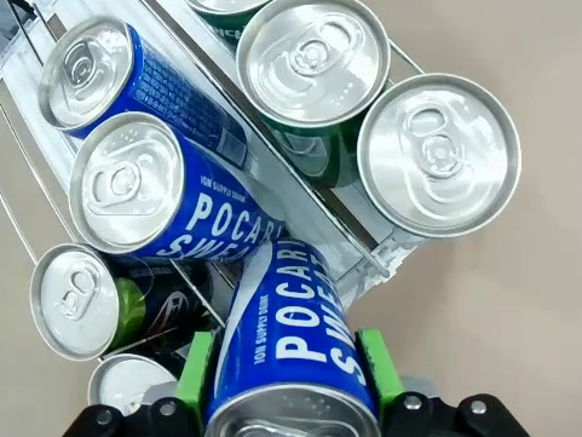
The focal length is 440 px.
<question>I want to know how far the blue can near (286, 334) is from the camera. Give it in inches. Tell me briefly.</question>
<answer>Roughly 5.0 inches from the viewpoint.</answer>
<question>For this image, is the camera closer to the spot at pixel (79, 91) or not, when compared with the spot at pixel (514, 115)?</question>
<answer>yes</answer>
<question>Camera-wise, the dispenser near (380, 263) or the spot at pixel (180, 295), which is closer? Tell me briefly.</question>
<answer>The spot at pixel (180, 295).</answer>
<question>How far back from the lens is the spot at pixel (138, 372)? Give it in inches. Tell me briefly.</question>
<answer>That's 6.4 inches.</answer>
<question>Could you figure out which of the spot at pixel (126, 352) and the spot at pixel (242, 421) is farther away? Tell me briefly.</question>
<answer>Probably the spot at pixel (126, 352).</answer>
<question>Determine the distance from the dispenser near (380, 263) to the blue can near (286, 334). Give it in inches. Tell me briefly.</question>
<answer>Somewhere around 5.9 inches.</answer>
